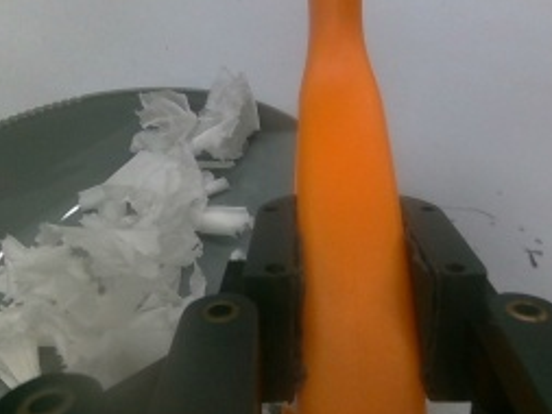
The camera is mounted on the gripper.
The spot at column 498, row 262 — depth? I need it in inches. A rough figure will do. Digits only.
7
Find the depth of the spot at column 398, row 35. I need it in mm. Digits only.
250
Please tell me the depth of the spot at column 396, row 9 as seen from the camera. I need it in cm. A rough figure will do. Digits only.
27
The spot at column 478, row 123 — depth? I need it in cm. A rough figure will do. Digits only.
21
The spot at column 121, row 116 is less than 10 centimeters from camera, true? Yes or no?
no
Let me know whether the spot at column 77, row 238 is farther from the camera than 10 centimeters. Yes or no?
yes
